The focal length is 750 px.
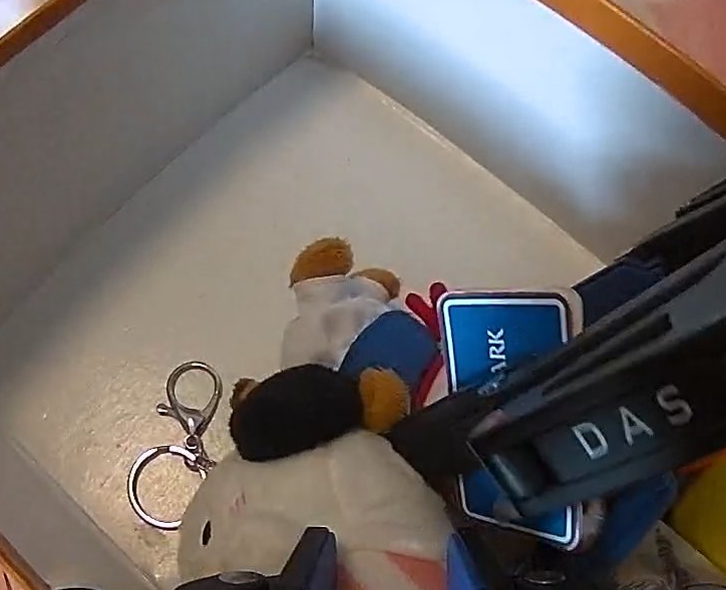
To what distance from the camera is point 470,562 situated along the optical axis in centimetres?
11.6

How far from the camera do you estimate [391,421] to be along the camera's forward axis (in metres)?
0.19

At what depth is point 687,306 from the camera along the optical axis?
0.11 m

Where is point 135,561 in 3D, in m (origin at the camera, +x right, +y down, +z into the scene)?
(-0.081, 0.092, 0.243)

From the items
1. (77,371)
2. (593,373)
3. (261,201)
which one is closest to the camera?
(593,373)

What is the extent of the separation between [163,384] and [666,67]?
203 mm

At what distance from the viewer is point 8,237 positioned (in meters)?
0.24

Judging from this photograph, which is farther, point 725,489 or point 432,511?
point 725,489

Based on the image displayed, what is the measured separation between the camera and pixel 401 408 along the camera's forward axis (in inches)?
7.72

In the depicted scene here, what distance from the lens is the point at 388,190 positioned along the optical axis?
0.30 metres

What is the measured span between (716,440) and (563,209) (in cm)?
20.1

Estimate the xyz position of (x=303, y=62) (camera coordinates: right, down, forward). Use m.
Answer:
(-0.027, -0.105, 0.325)

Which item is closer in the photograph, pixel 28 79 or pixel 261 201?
pixel 28 79

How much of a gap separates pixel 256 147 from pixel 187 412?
11.4 cm

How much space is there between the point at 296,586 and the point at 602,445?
0.06m

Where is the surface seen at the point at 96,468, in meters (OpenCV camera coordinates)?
(-0.098, 0.062, 0.256)

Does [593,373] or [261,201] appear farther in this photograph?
[261,201]

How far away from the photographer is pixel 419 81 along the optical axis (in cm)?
29.7

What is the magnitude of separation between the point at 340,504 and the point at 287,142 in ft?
0.63

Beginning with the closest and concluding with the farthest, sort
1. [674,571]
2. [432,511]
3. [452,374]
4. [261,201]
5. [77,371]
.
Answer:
1. [432,511]
2. [452,374]
3. [674,571]
4. [77,371]
5. [261,201]

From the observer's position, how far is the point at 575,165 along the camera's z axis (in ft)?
0.88

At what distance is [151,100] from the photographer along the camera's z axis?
0.26 meters

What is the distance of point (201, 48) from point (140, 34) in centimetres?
3.6
